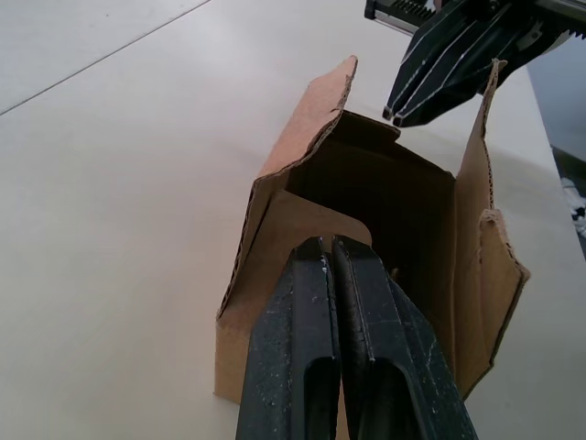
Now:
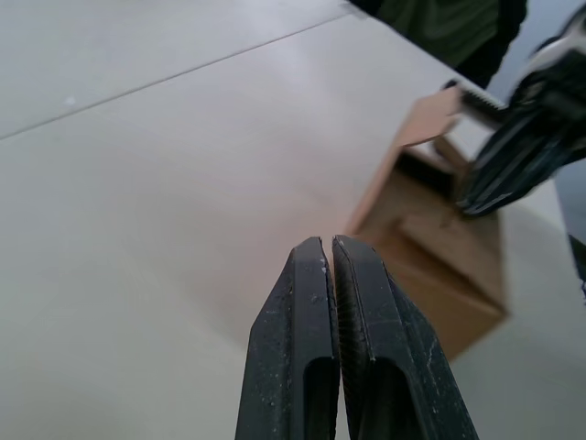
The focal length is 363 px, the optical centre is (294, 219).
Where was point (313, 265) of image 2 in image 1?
on the gripper
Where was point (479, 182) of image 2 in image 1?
moved
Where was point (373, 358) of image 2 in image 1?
on the gripper
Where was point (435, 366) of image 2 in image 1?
on the gripper
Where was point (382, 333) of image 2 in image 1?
on the gripper
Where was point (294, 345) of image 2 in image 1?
on the gripper
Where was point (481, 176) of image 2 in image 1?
moved
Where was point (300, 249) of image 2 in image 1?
on the gripper
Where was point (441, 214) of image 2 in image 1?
moved
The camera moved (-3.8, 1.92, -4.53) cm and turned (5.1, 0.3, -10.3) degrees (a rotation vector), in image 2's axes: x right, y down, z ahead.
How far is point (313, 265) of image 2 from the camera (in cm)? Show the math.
In image 1: it moves with the camera, so can't triangulate
Depth ~ 7.7 cm
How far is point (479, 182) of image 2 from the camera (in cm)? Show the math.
In image 1: it moved, so can't triangulate
Depth ~ 16.6 cm
